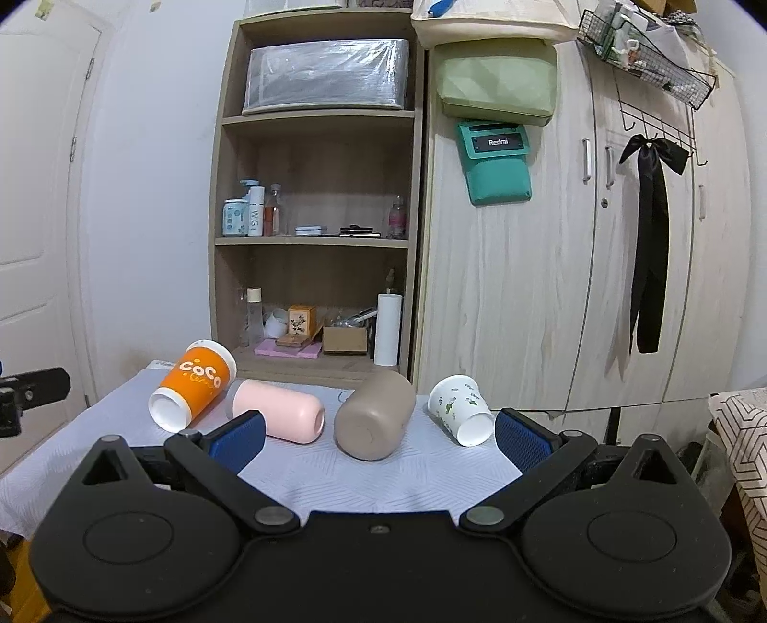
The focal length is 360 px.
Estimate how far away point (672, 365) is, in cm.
75.0
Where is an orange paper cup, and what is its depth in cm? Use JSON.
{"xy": [206, 368], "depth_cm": 42.9}
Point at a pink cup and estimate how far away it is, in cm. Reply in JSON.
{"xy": [294, 416], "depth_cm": 38.0}
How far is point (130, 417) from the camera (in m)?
0.387
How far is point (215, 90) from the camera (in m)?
0.942
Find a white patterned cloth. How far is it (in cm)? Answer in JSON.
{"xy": [430, 472], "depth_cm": 35.4}
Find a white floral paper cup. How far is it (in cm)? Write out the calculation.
Pixel: (456, 401)
Endpoints: (446, 426), (480, 394)
Apparent size = sqrt((480 - 446)^2 + (426 - 394)^2) = 47 px
True size ≈ 5.7 cm
Depth = focal length * true size / apparent size = 360 * 5.7 / 47 = 43.7 cm
